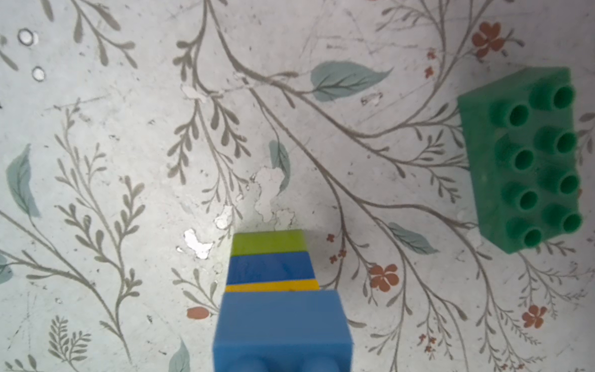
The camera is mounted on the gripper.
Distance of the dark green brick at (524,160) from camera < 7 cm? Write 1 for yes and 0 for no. 0
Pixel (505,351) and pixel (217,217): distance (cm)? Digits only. 17.2
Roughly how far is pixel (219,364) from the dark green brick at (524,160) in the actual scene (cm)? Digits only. 12.9
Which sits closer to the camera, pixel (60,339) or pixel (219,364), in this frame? pixel (219,364)
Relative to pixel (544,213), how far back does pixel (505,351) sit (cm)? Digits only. 4.6
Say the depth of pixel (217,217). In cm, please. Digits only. 14.8
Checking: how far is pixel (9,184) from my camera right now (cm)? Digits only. 13.4
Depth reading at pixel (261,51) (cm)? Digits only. 13.2
